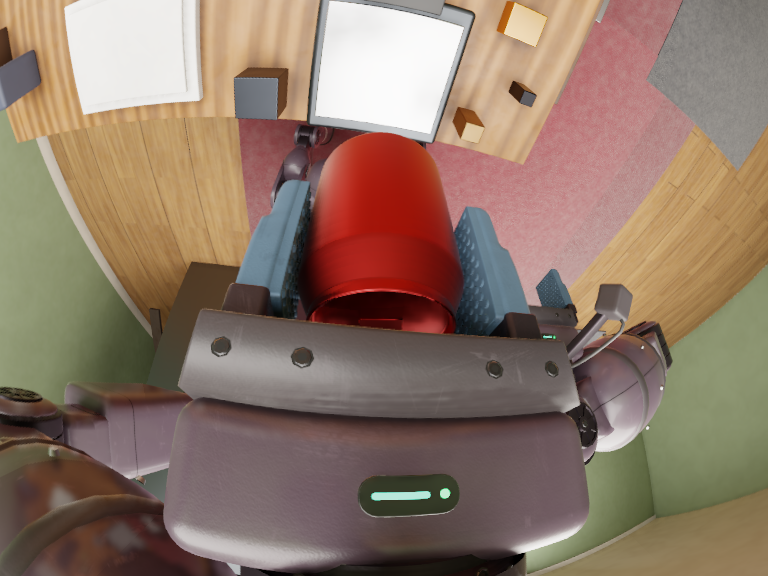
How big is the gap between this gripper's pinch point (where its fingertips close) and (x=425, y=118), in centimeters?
35.1

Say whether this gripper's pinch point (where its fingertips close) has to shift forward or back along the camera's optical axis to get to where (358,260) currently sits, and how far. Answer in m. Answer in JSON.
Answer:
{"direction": "back", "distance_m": 0.042}

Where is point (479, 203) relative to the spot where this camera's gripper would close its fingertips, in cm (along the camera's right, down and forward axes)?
(49.3, -41.0, 140.7)

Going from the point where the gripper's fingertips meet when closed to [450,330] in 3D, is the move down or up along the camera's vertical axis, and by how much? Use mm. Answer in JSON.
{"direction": "down", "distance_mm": 39}

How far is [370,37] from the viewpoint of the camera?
305mm

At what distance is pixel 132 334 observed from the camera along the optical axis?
2.302 metres

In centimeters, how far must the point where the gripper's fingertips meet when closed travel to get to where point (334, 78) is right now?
34.1

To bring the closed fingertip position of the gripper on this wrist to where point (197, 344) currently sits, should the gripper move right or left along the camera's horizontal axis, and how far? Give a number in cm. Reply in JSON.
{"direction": "left", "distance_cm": 3.9}

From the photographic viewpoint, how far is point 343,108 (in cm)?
38.7

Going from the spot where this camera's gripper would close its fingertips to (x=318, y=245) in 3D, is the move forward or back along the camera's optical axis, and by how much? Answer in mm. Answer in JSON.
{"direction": "back", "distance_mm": 34}

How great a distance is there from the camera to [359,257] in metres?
0.087

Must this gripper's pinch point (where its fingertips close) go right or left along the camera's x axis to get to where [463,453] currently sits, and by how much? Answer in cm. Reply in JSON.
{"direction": "right", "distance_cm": 1.6}

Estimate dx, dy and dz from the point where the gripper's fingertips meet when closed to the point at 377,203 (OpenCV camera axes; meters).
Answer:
(-0.001, -0.001, -0.032)

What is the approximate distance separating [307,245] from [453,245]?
0.161ft

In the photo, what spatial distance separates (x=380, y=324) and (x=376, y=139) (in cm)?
7.8

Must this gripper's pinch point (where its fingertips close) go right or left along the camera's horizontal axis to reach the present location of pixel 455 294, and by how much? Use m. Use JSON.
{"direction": "right", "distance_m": 0.024}

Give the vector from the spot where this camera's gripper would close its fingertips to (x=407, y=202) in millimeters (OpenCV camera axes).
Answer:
(8, -3, -30)

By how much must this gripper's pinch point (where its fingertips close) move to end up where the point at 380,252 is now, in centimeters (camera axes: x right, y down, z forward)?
(0.0, 1.5, -4.2)

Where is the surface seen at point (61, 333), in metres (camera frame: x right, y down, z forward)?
(-2.213, 0.312, 1.334)

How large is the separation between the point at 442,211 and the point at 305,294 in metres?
0.056
